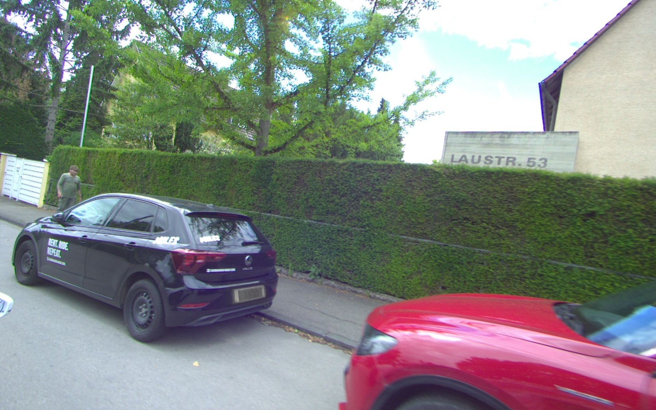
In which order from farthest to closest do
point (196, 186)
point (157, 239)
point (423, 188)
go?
1. point (196, 186)
2. point (423, 188)
3. point (157, 239)

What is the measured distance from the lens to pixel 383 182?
6.01m

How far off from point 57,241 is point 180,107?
4321mm

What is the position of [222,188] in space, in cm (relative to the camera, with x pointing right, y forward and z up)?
(-262, 824, 59)

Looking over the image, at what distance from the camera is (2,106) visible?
639 inches

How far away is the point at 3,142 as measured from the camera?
53.2ft

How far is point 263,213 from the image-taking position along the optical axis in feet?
24.8

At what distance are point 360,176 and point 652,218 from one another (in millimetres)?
4060

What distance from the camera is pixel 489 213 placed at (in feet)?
16.7

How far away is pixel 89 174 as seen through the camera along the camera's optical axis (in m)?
11.9

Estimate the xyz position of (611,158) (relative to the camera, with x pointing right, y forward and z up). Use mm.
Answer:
(7855, 9397, 1496)

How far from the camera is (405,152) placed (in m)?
32.1

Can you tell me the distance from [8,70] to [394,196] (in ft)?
65.3

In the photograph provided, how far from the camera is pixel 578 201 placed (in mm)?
4507

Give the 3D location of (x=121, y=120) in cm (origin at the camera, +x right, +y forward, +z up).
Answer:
(-938, 1517, 405)

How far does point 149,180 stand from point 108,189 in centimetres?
239

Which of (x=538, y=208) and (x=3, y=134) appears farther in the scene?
(x=3, y=134)

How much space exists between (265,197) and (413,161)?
3.38 metres

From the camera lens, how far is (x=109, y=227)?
3953 millimetres

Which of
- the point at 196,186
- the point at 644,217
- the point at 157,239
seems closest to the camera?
the point at 157,239

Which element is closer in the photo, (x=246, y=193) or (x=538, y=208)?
(x=538, y=208)

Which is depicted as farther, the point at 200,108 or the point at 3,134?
the point at 3,134

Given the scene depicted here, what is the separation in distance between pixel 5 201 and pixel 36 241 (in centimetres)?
1463
